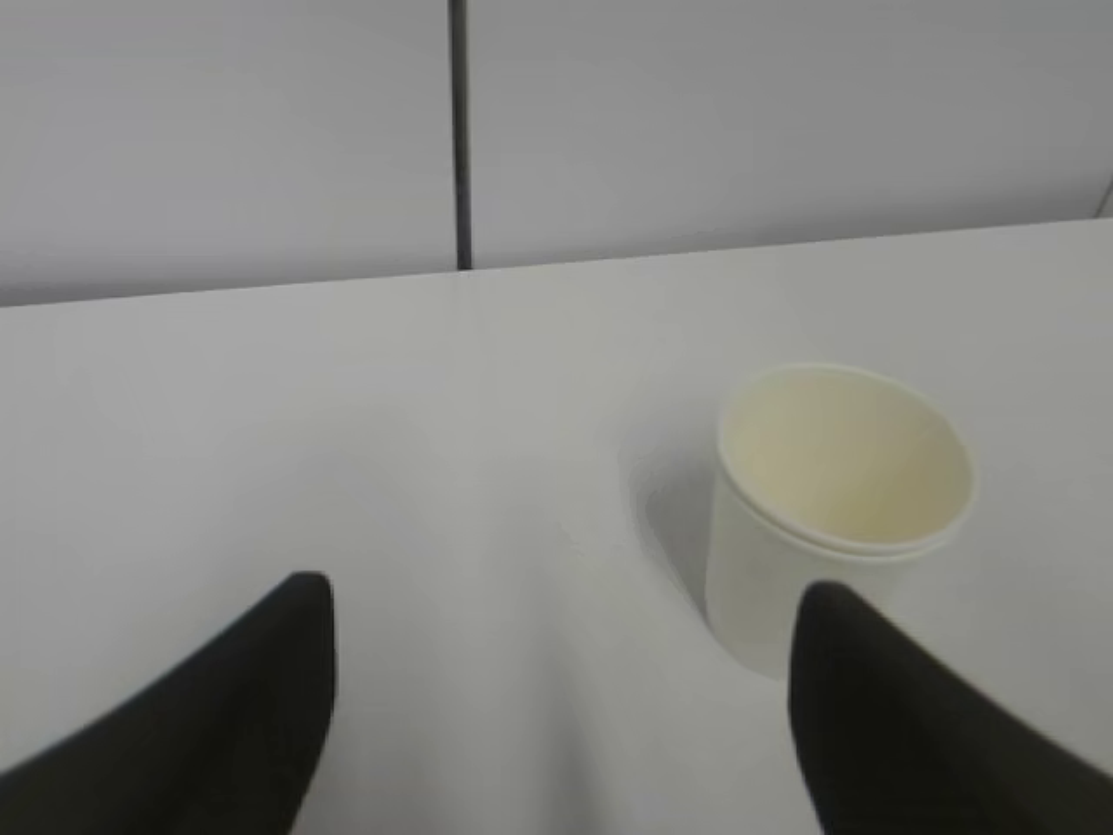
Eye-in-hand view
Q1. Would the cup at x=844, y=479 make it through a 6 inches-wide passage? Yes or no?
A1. yes

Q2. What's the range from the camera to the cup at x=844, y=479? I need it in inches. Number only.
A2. 11.3

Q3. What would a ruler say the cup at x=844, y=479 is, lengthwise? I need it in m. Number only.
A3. 0.095

